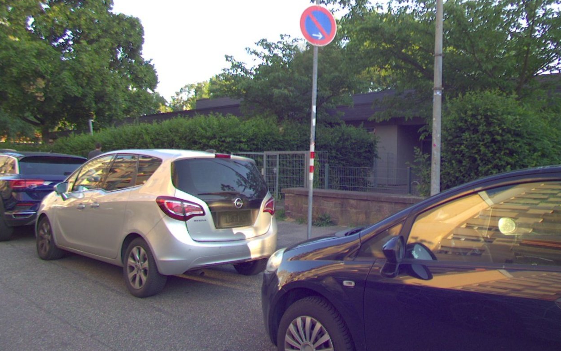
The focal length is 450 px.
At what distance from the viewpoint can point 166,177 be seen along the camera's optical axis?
4.95 m

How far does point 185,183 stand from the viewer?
4922mm

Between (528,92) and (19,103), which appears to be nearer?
(528,92)

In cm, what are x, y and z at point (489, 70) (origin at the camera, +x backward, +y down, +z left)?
(-883, -213, -438)

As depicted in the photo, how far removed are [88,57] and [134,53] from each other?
4397mm

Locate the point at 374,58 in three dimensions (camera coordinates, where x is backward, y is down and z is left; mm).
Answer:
(-12348, -3236, -2682)

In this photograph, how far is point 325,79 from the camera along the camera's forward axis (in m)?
15.9

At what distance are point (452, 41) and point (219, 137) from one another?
6829 millimetres

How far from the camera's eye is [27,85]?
2151 cm

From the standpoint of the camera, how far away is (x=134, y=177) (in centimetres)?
534

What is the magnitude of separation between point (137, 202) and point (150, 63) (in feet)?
85.9

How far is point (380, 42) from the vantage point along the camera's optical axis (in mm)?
10610

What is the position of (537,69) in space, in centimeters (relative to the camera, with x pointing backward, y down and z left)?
(-913, -224, -565)

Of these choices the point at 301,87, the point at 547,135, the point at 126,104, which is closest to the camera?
the point at 547,135

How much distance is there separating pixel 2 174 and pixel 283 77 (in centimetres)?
883

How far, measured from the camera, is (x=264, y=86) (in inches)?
582

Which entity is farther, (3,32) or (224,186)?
(3,32)

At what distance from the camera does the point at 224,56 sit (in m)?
16.1

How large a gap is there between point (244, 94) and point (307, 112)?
247 cm

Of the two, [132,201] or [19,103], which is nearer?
[132,201]

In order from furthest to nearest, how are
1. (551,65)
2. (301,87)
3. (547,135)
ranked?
1. (301,87)
2. (551,65)
3. (547,135)

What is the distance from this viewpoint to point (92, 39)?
22.9 meters

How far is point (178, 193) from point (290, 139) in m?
9.32
